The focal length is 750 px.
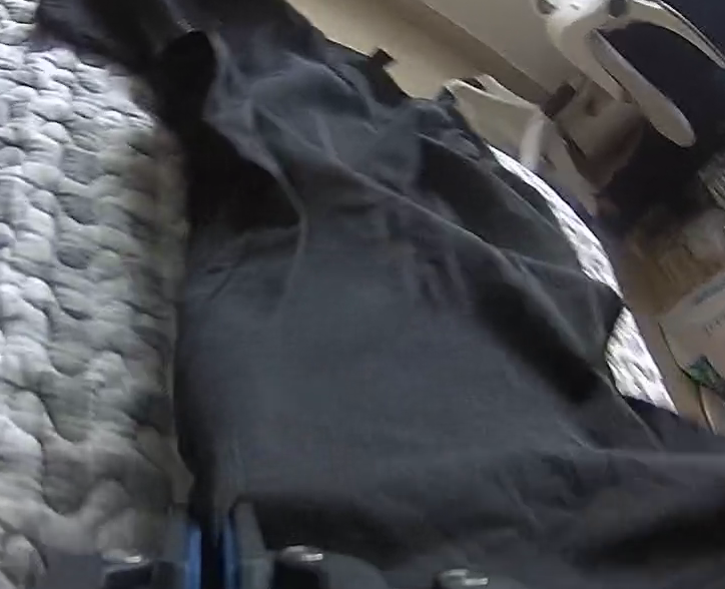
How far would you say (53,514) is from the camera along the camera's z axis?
20.4cm

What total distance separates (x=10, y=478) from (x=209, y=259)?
0.421 ft

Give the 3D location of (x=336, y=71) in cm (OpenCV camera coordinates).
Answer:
(-1.4, -16.1, 52.8)

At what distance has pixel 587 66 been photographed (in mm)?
1721

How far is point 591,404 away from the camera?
328mm

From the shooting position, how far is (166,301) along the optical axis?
11.49 inches

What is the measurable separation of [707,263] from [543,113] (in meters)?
0.666

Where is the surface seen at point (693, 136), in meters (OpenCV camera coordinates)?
(0.987, -0.463, 2.021)

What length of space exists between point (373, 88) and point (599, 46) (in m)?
1.343

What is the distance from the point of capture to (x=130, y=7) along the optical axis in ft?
1.300

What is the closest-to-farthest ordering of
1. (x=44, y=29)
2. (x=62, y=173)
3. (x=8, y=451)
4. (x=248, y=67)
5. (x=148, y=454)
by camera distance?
(x=8, y=451) → (x=148, y=454) → (x=62, y=173) → (x=44, y=29) → (x=248, y=67)

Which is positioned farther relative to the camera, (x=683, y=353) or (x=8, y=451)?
(x=683, y=353)

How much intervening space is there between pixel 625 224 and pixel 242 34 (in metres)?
2.055

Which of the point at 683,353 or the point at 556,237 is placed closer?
the point at 556,237

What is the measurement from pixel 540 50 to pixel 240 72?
2346mm

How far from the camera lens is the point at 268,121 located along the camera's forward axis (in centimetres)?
37.9

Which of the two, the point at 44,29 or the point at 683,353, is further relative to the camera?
the point at 683,353

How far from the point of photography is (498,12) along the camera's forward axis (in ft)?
8.025

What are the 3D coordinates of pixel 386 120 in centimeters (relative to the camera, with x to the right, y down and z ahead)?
(1.9, -12.2, 52.3)

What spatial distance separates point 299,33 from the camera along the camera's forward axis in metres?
0.510

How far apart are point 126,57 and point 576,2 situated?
1564 millimetres

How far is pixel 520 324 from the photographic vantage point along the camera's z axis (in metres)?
0.329

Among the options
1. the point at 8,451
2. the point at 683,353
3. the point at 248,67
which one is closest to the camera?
the point at 8,451
